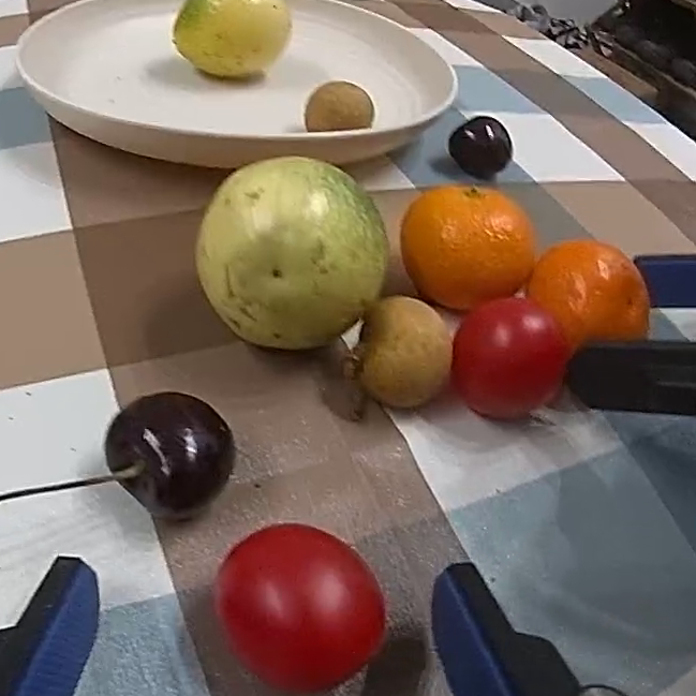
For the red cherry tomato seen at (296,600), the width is 3 cm.
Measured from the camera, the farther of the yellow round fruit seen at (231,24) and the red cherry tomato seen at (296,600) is the yellow round fruit.
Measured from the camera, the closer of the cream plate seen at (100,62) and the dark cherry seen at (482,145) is the dark cherry.
